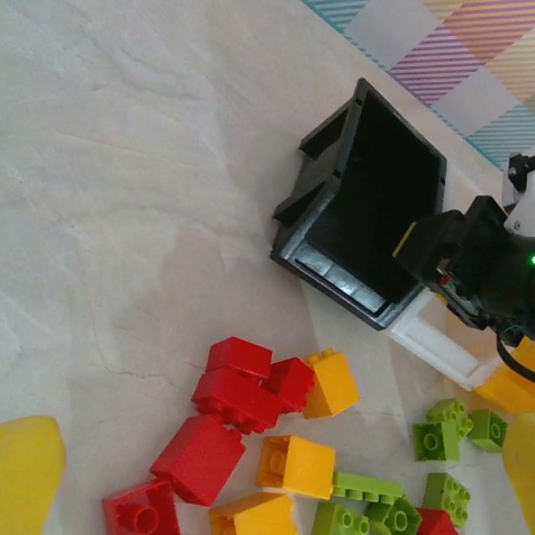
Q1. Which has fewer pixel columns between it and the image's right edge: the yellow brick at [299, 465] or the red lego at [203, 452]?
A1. the yellow brick

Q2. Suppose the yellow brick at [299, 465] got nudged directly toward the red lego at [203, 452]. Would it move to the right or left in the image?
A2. left

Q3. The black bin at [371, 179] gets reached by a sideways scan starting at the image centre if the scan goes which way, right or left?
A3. right

